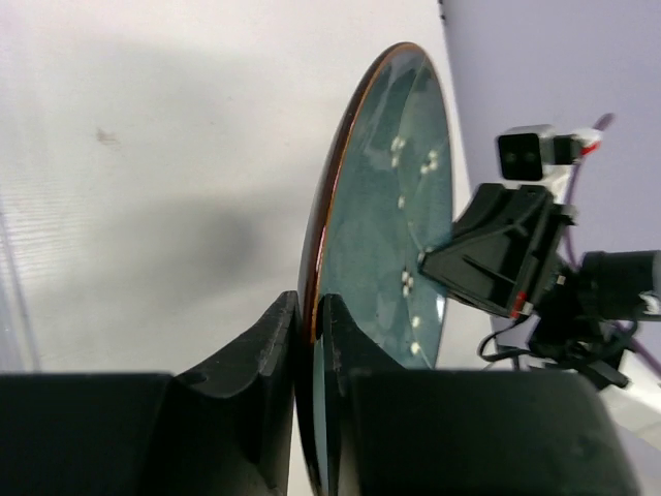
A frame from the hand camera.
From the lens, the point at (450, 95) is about 73cm away.
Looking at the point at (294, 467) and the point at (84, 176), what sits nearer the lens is the point at (84, 176).
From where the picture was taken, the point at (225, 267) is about 42cm away.
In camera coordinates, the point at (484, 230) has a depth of 28cm.
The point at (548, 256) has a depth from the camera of 29cm.
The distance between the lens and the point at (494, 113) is 76cm.
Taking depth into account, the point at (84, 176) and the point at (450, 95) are 63cm apart.
